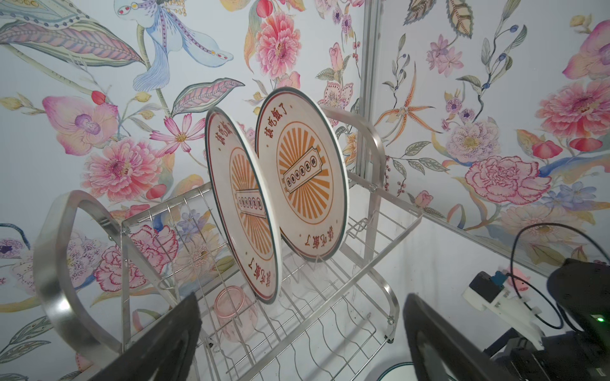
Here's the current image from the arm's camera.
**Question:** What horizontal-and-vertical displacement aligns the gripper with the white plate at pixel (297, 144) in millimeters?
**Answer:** Left 2 mm / up 9 mm.

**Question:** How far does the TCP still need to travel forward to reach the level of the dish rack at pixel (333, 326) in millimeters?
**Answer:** 227 mm.

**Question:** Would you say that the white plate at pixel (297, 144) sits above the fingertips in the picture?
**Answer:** Yes.

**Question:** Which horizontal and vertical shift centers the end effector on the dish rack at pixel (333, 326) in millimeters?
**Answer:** Right 73 mm / down 381 mm.

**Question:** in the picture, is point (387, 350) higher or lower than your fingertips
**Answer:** Lower.

